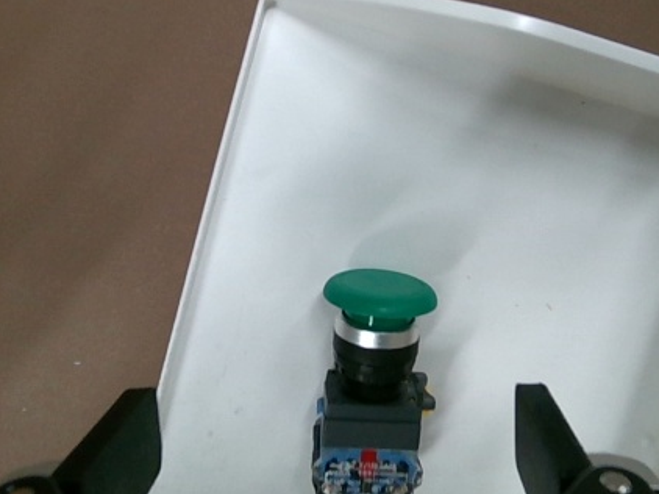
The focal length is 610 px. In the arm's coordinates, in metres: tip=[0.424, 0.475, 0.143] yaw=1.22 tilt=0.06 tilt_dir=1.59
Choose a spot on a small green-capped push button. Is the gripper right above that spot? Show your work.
Small green-capped push button: pixel (377, 385)
Spot straight below the gripper: (337, 343)
Offset right in the picture ≈ 0.014 m
Offset up in the picture ≈ -0.014 m
Picture right, in the arm's axes = (cos(yaw), sin(yaw)) = (cos(1.22), sin(1.22)) = (0.344, 0.939)
Picture up, in the arm's axes = (-sin(yaw), cos(yaw)) = (-0.939, 0.344)
Move = offset right × picture right + offset up × picture up = 0.014 × (0.344, 0.939) + (-0.014) × (-0.939, 0.344) = (0.018, 0.008) m
Goal = tip + move = (0.424, 0.475) + (0.018, 0.008) = (0.442, 0.483) m
Length of the move = √(0.018² + 0.008²) = 0.01970 m
Lined up (within 0.02 m)? 0.01970 < 0.02, so yes
